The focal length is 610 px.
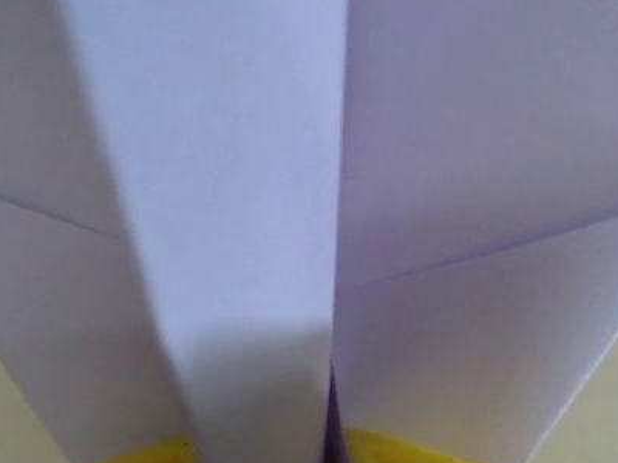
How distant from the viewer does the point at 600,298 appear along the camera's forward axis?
8.7 centimetres

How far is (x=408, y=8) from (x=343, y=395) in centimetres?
5.3

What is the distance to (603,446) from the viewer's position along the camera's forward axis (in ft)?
0.312

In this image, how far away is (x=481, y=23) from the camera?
0.247ft

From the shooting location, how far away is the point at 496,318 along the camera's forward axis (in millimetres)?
86

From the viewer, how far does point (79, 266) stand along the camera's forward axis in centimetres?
8.0

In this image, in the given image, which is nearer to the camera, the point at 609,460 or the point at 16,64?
the point at 16,64

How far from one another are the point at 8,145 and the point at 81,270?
1.9cm

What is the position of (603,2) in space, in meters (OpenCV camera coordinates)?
(0.036, -0.028, 0.076)

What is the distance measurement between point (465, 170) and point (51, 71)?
54mm

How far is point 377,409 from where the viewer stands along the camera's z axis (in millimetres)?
89

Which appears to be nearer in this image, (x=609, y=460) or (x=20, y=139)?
(x=20, y=139)

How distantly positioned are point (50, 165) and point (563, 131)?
0.215 feet

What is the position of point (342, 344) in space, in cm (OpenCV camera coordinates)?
(0.5, 1.6, 8.6)

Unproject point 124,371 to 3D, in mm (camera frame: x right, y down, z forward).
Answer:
(-26, 20, 85)

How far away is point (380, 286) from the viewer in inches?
3.30

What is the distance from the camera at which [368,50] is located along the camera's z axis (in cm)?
7.5

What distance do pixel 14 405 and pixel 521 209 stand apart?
78 mm

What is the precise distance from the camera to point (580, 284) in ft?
0.281
